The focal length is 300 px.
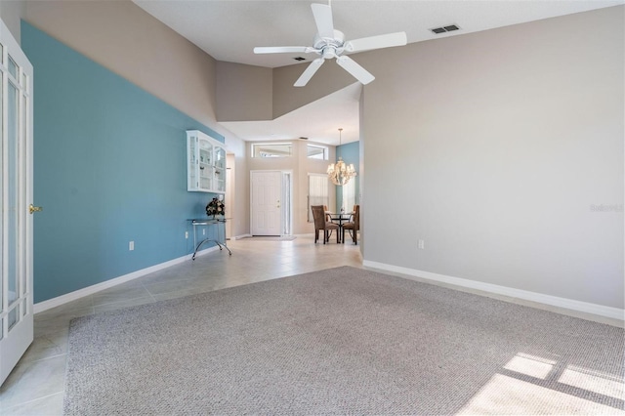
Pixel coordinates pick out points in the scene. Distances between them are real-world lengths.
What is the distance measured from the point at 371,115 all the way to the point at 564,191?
2549 millimetres

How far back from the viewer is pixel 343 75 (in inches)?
189

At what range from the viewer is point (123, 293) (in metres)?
3.25

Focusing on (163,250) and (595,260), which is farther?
(163,250)

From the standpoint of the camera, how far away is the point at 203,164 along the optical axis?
5.42 metres

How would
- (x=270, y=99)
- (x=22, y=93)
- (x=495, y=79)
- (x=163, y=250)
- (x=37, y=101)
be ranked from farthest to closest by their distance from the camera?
1. (x=270, y=99)
2. (x=163, y=250)
3. (x=495, y=79)
4. (x=37, y=101)
5. (x=22, y=93)

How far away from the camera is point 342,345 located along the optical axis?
2.04 metres

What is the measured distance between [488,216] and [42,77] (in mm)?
4623

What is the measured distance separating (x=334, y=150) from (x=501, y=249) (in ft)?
23.1

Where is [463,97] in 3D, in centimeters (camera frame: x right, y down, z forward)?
(178, -131, 359)

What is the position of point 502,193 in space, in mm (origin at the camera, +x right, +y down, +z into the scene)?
(2052, -153, 3295)

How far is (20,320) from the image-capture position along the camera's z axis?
1873mm

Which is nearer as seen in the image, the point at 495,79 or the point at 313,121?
the point at 495,79

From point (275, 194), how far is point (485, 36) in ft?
20.9

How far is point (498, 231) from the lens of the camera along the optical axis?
334cm

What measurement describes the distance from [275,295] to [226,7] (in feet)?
11.5

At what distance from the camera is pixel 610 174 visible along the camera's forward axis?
269 cm

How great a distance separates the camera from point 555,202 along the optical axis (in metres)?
2.96

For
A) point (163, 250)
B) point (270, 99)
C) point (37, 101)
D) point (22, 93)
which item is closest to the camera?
point (22, 93)

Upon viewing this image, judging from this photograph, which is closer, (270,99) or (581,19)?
(581,19)

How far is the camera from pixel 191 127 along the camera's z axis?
17.3 feet

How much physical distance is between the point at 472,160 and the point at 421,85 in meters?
1.22

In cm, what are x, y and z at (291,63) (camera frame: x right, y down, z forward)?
(-40, -275, 581)
